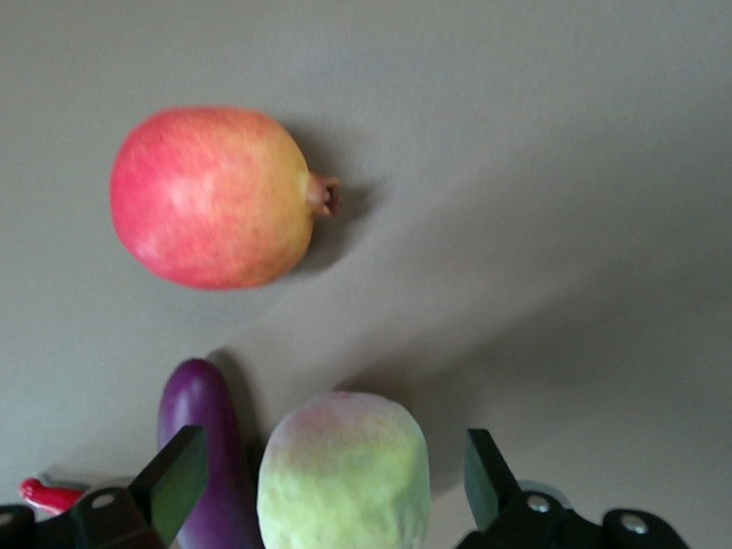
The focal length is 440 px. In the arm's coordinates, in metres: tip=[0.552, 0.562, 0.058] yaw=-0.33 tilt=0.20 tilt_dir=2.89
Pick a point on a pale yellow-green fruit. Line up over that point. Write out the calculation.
Pale yellow-green fruit: at (344, 474)
Going straight down, the gripper lands at: (344, 428)
Offset right in the image ≈ 0.003 m
Offset up in the image ≈ -0.012 m
Image right, in the arm's axes = (cos(yaw), sin(yaw)) = (cos(-0.33), sin(-0.33)) = (0.946, -0.324)
Image up, in the arm's axes = (-sin(yaw), cos(yaw)) = (0.324, 0.946)
Move = offset right · image right + offset up · image up = 0.003 · (0.946, -0.324) + (-0.012) · (0.324, 0.946) = (-0.001, -0.012) m
New position = tip + move = (0.552, 0.562) + (-0.001, -0.012) = (0.551, 0.550) m
Length of the move = √((-0.001)² + (-0.012)²) = 0.012 m
Lined up already (within 0.02 m)? 0.012 < 0.02, so yes
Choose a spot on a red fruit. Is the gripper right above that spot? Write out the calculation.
Red fruit: at (217, 199)
Going straight down, the gripper lands at: (344, 428)
Offset right in the image ≈ -0.038 m
Offset up in the image ≈ 0.087 m
Image right, in the arm's axes = (cos(yaw), sin(yaw)) = (cos(-0.33), sin(-0.33)) = (0.946, -0.324)
Image up, in the arm's axes = (-sin(yaw), cos(yaw)) = (0.324, 0.946)
Move = offset right · image right + offset up · image up = -0.038 · (0.946, -0.324) + 0.087 · (0.324, 0.946) = (-0.008, 0.095) m
New position = tip + move = (0.552, 0.562) + (-0.008, 0.095) = (0.544, 0.657) m
Length of the move = √((-0.008)² + 0.095²) = 0.095 m
Lined up (within 0.02 m)? 0.095 ≥ 0.02, so no
